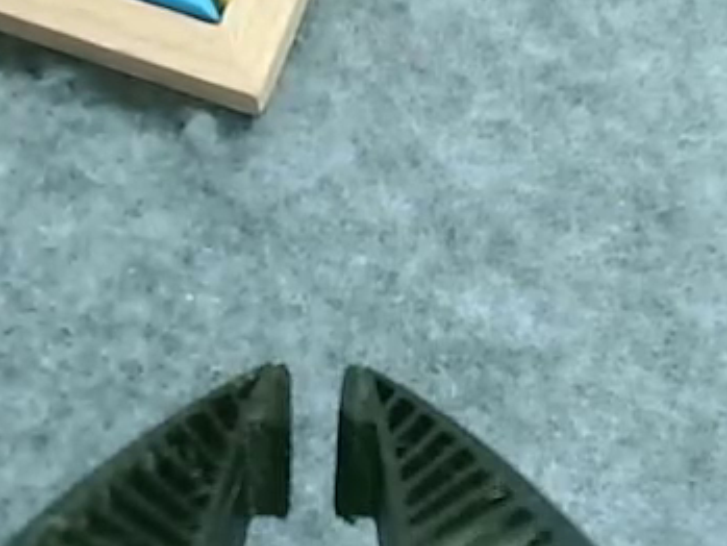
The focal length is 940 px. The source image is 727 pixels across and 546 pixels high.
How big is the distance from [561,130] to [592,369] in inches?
1.54

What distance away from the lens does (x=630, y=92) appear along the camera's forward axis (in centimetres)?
15.6

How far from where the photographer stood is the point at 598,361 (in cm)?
14.7

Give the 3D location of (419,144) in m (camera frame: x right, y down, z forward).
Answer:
(0.009, -0.021, 0.152)

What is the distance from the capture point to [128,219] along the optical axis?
5.83 inches

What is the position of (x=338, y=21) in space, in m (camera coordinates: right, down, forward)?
(-0.004, -0.042, 0.156)

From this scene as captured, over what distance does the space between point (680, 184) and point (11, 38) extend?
11.2 cm

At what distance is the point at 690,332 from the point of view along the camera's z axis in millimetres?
149

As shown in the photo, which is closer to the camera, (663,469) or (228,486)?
(228,486)

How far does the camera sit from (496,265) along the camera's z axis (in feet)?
0.490

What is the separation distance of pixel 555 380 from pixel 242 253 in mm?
52

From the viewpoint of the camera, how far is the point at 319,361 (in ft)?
0.476

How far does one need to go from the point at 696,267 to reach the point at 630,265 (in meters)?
0.011

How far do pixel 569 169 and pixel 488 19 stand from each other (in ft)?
0.095

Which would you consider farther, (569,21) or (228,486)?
(569,21)

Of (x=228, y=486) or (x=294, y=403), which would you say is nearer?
(x=228, y=486)

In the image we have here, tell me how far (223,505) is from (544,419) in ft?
0.207

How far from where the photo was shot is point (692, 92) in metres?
0.156

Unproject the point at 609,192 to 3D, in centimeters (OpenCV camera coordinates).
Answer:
(4.0, -1.3, 15.2)

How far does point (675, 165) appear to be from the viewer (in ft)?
0.504

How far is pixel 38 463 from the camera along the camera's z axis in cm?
14.1
